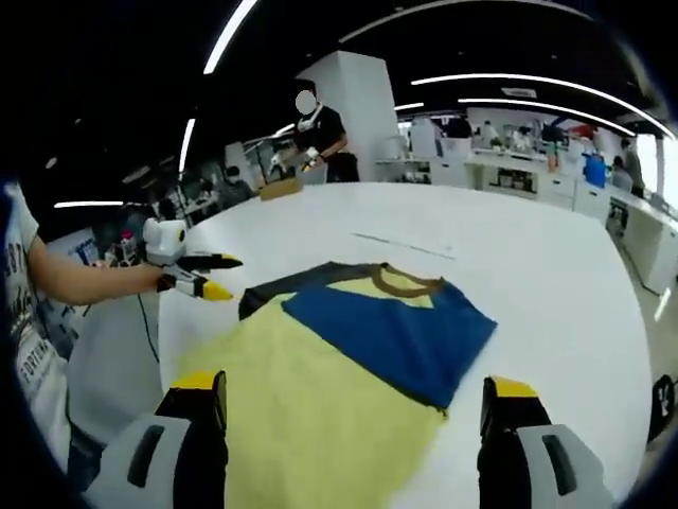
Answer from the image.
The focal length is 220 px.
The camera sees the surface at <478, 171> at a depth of 2.146 metres.
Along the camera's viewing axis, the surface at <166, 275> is 0.286 metres out.
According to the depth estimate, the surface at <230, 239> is 0.829 metres from the camera.
